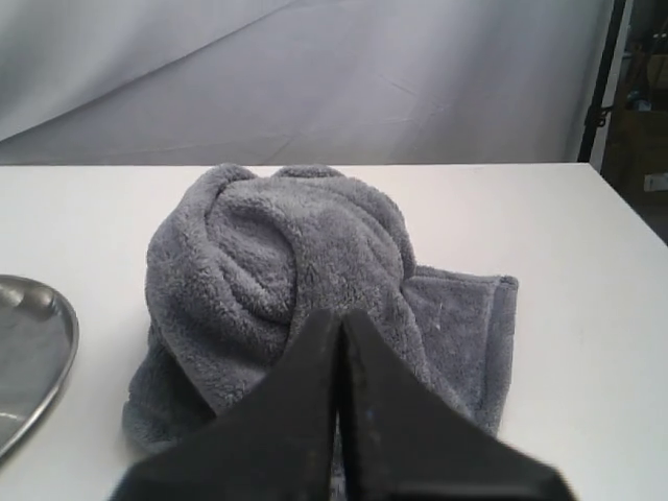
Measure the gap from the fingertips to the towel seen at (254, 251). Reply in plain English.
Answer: My estimate: 21.7 centimetres.
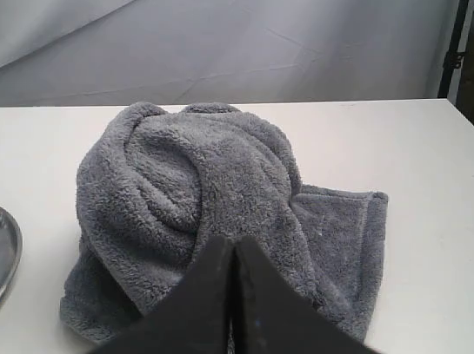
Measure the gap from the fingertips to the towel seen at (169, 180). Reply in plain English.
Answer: My estimate: 20.9 centimetres.
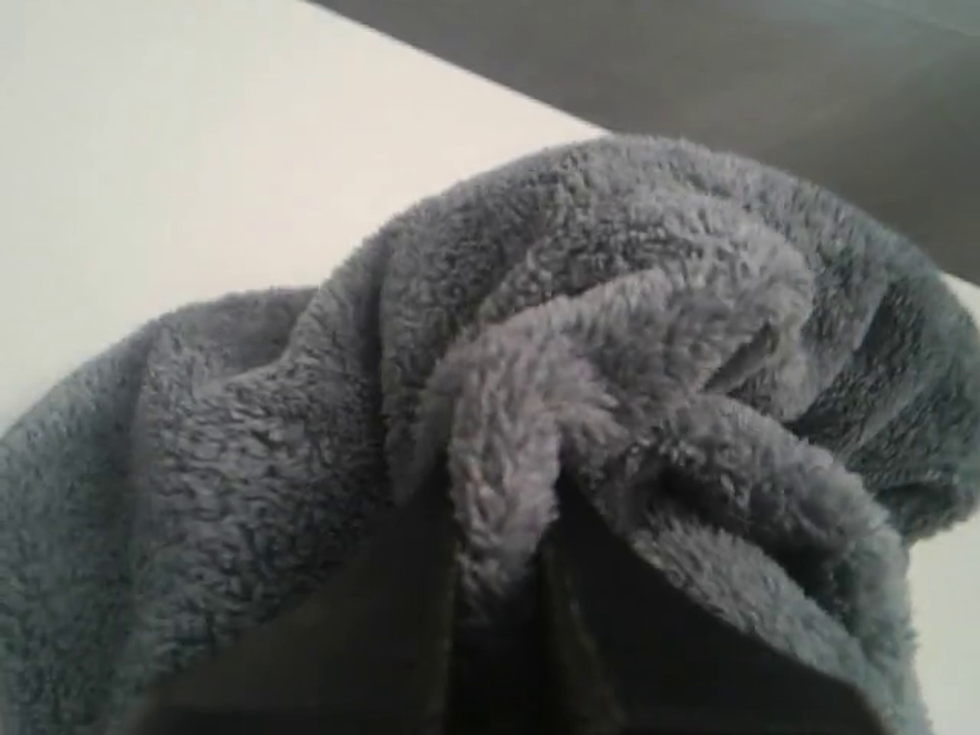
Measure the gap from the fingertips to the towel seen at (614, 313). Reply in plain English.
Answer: My estimate: 4.2 centimetres.
